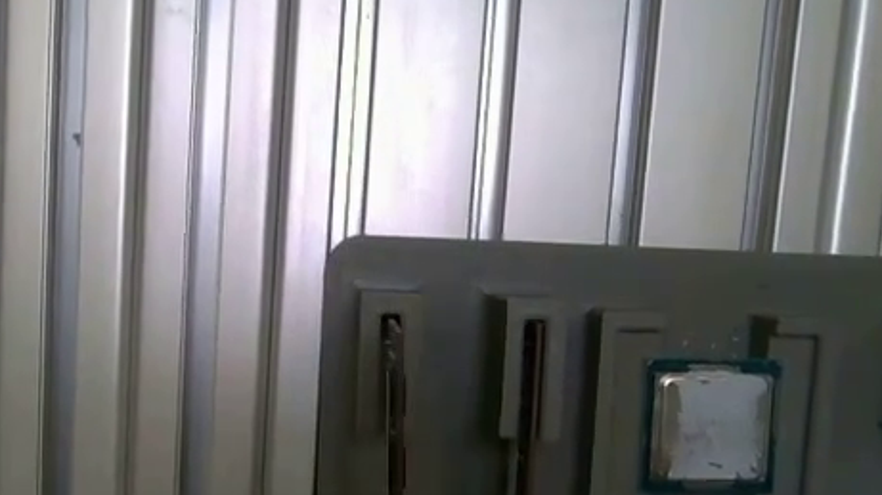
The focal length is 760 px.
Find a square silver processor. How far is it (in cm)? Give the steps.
Location: (710, 409)
Endpoints: (652, 422), (770, 428)
Size in pixels = √((770 − 652)² + (428 − 422)²) = 118 px
Actual size ≈ 3.2 cm
Depth = focal length × actual size / size in pixels = 760 × 3.2 / 118 = 20.6 cm
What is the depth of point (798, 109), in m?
0.211
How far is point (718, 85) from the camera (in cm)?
21.0
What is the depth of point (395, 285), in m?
0.202
